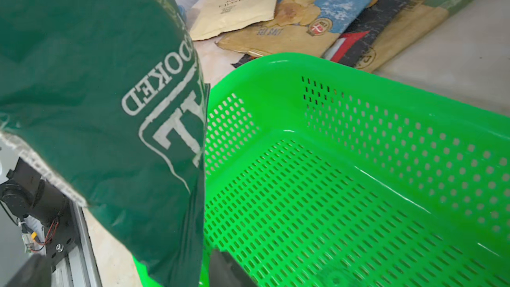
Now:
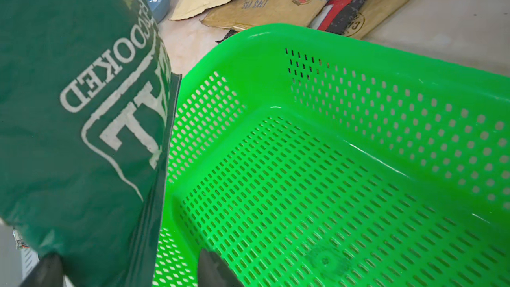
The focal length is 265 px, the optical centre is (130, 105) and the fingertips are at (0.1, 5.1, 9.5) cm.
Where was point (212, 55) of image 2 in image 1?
[231, 78]
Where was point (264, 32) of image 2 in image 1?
[282, 60]
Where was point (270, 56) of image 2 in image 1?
[287, 82]
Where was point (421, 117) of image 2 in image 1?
[430, 150]
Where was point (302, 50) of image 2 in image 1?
[318, 79]
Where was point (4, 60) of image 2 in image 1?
[82, 70]
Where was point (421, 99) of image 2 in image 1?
[431, 132]
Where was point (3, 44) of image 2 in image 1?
[81, 57]
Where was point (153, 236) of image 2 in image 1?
[198, 225]
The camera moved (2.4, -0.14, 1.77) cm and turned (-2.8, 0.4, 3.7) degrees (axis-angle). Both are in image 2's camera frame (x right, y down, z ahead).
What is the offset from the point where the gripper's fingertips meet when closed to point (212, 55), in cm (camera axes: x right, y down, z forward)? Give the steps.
Match in image 1: (231, 78)
Lens distortion: small
Without the rotation = (231, 78) rotated by (2.8, -0.4, -3.7) degrees = (227, 58)
Shift in x = 227 − 212 = 15 px
Pixels from centre = 227 − 130 = 97 px
Depth = (focal length × move right − pixels from centre × move ahead) / shift = (265 × 2.4 − 97 × 1.77) / 15 = (636 − 171.69) / 15 = 464.31 / 15 = 31.0 cm
Right of the camera ≈ 9.6 cm
Down from the camera ≈ -5.5 cm
From the fingertips = (right, down, depth) − fingertips = (9.6, -5.5, 31.0) − (0.1, 5.1, 9.5) = (9.5, -10.6, 21.5) cm
Between the fingers? no
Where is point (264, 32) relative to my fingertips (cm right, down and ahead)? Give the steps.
Match in image 1: (282, 60)
Lens distortion: small, but non-square pixels can throw off triangulation
Estimated depth ≈ 28.2 cm
Right of the camera ≈ 14.3 cm
Down from the camera ≈ -7.3 cm
From the fingertips = (right, down, depth) − fingertips = (14.3, -7.3, 28.2) − (0.1, 5.1, 9.5) = (14.2, -12.4, 18.7) cm
Between the fingers? no
